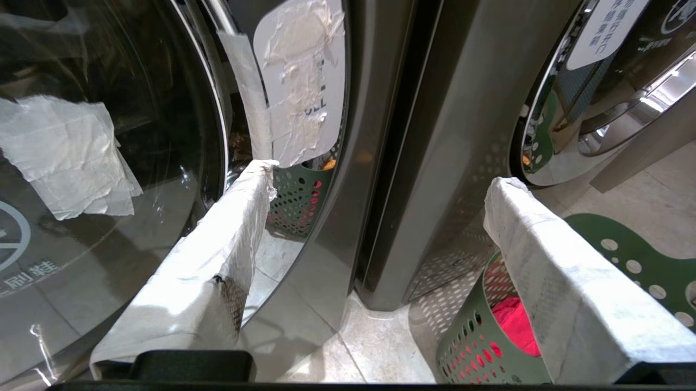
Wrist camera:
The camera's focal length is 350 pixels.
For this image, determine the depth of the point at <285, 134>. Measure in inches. about 8.0 in
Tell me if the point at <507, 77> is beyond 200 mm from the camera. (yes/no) yes
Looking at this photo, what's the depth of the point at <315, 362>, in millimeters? about 633 mm
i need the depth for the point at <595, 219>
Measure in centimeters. about 48.9 cm
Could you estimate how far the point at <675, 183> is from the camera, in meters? about 1.036 m
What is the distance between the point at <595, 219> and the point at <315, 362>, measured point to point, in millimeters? about 505 mm
